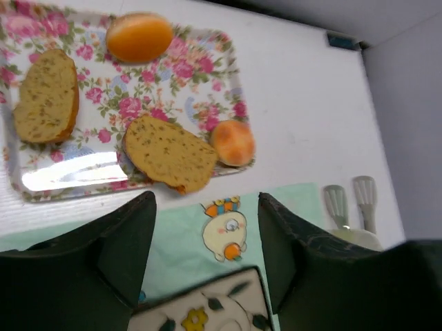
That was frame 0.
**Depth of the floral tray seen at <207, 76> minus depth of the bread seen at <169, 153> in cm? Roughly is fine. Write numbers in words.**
eight centimetres

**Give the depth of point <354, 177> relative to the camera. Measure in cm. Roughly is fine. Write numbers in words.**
fifty-four centimetres

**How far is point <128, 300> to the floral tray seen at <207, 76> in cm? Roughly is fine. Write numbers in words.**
thirty-five centimetres

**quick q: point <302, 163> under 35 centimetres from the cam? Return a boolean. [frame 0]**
false

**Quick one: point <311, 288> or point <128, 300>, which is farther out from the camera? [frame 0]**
point <128, 300>

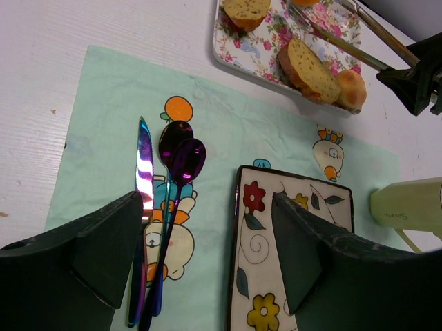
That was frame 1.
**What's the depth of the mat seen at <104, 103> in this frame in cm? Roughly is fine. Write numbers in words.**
twenty-nine centimetres

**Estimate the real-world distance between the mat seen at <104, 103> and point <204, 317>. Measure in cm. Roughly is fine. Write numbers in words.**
twenty-six centimetres

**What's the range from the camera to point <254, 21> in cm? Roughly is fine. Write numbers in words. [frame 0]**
forty-seven centimetres

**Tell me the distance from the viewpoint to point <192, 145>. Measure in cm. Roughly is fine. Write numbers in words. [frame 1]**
thirty centimetres

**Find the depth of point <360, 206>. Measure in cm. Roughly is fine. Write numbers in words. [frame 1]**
forty-six centimetres

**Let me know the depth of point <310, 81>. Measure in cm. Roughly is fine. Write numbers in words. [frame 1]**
thirty-nine centimetres

